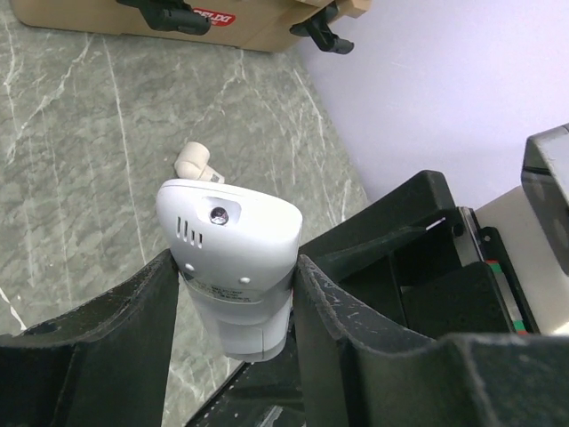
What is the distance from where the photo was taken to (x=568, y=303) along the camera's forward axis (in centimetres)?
14.2

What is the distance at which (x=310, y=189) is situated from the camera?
0.64 m

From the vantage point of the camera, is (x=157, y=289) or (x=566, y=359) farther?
(x=157, y=289)

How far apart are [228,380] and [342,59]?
568 millimetres

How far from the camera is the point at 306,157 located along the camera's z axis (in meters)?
0.65

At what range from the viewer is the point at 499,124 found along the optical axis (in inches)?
24.38

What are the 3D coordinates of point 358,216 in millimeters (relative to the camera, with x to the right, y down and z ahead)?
(36, 2, 191)

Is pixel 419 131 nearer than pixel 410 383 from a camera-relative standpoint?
No

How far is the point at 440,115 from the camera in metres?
0.66

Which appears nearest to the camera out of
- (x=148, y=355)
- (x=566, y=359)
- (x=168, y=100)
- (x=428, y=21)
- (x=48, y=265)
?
(x=566, y=359)

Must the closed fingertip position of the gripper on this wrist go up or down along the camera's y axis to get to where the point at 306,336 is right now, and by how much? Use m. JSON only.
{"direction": "down", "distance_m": 0.017}

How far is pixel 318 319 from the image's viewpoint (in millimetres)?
93

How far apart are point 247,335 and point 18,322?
0.797 ft

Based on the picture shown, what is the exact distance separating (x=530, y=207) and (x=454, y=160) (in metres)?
0.56

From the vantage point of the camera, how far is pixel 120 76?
423mm

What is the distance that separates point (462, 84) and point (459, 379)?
0.68 meters

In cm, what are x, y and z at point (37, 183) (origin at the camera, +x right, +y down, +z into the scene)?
(-22.5, -2.7, 33.1)

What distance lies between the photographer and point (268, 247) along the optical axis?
11.8cm

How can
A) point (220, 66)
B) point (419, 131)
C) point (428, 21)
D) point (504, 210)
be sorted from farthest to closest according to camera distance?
point (419, 131), point (428, 21), point (220, 66), point (504, 210)

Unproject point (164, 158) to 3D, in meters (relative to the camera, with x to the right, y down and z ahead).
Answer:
(-0.140, -0.064, 0.439)

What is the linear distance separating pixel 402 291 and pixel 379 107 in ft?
1.89

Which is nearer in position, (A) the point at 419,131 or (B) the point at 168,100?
(B) the point at 168,100

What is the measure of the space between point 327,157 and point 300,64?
7.14 inches

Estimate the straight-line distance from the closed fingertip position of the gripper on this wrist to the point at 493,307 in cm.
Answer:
10.1

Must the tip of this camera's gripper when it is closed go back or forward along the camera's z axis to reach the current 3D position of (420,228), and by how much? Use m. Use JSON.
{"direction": "forward", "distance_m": 0.028}

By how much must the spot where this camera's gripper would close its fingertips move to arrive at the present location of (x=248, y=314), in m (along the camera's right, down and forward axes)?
(0.004, 0.021, 0.001)

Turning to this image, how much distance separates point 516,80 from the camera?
1.916ft
